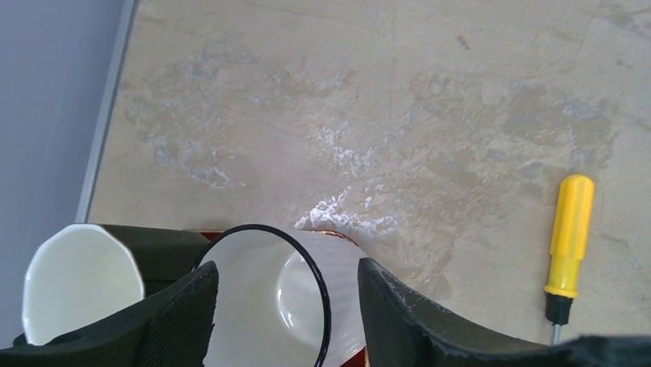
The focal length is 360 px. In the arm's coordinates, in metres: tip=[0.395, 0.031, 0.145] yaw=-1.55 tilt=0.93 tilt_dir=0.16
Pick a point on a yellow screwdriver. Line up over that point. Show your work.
Yellow screwdriver: pixel (568, 243)
Spot straight below the gripper: (329, 252)
Gap right in the image ≈ 0.160 m
Gap up in the image ≈ 0.008 m
Image right, in the arm's axes = (cos(yaw), sin(yaw)) = (cos(-1.55), sin(-1.55)) = (0.021, -1.000)
Image up, in the arm's axes = (-sin(yaw), cos(yaw)) = (1.000, 0.021)
Move = gap right × image right + gap up × image up = 0.160 × (0.021, -1.000) + 0.008 × (1.000, 0.021) = (0.011, -0.160) m
Goal = tip + move = (0.395, 0.031) + (0.011, -0.160) = (0.406, -0.129) m
Length of the move = √(0.011² + (-0.160)²) = 0.160 m
Lined up to begin with (within 0.02 m)? 0.160 ≥ 0.02, so no
